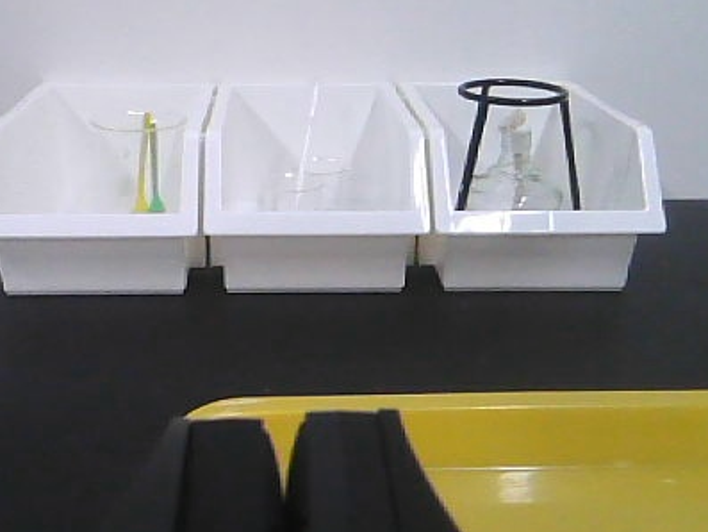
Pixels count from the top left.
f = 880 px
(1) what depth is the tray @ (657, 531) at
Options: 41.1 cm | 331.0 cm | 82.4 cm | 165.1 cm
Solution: 41.1 cm
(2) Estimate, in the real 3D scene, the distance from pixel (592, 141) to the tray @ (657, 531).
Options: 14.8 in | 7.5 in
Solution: 14.8 in
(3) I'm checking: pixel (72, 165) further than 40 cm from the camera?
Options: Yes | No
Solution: Yes
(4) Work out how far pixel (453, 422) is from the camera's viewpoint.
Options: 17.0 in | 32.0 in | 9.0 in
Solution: 17.0 in
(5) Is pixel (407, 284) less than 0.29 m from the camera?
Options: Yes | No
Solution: No
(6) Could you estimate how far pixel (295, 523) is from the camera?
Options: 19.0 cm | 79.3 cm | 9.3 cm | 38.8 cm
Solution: 9.3 cm
